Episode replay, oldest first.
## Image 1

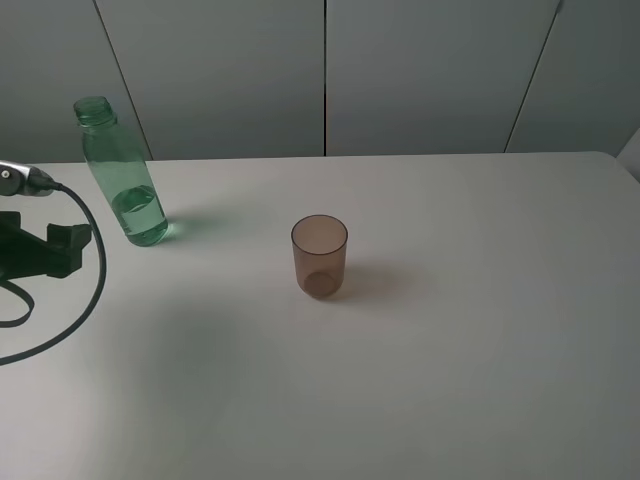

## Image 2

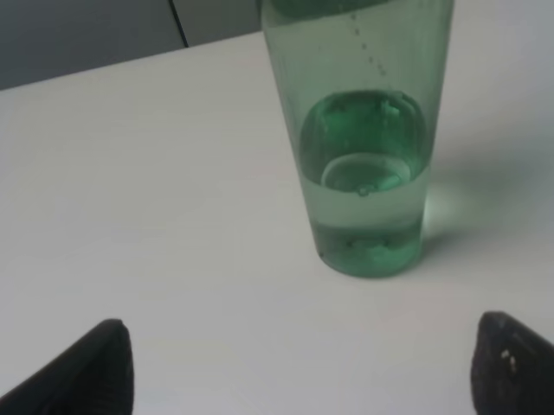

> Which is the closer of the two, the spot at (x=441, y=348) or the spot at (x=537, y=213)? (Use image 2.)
spot at (x=441, y=348)
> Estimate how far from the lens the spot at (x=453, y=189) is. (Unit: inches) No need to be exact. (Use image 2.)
11
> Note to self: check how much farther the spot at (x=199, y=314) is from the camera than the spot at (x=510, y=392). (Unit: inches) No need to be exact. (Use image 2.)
6
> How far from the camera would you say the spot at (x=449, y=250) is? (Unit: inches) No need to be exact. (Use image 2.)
10
